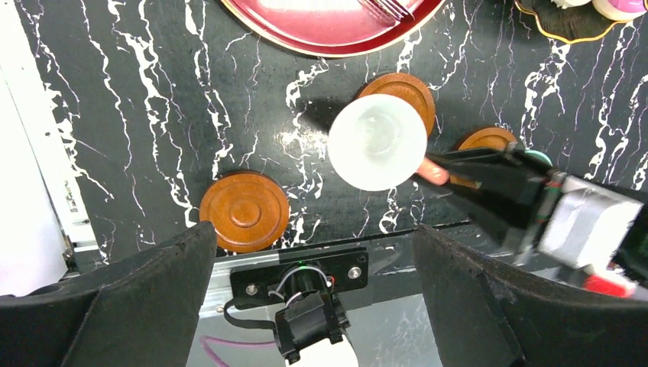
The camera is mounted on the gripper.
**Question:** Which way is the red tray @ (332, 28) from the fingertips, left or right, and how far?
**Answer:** 17 millimeters right.

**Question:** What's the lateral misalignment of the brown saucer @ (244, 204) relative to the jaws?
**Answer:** 89 millimeters left.

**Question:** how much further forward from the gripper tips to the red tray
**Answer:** Roughly 276 millimeters.

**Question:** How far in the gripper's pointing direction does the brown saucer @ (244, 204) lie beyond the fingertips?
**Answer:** Roughly 163 millimeters.

